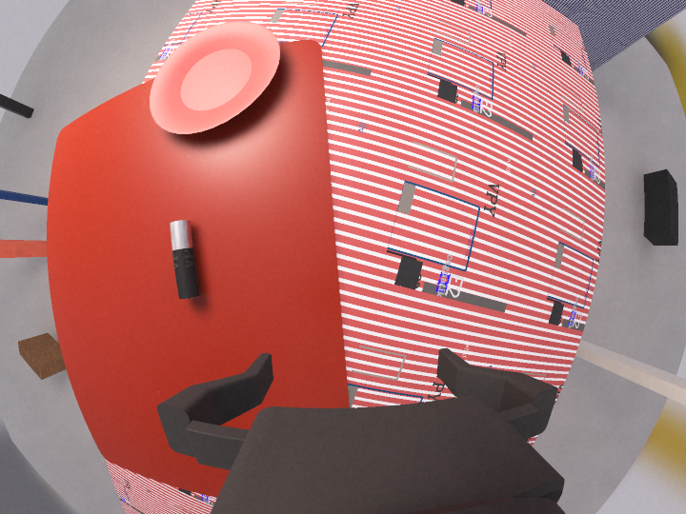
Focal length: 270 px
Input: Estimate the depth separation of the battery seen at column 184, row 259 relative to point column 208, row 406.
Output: 124 millimeters
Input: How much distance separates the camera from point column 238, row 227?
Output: 226 millimeters
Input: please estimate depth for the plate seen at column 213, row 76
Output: 218 millimeters
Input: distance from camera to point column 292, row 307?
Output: 228 millimeters
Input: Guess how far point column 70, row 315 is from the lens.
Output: 225 millimeters
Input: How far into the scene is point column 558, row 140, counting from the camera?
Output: 230 millimeters
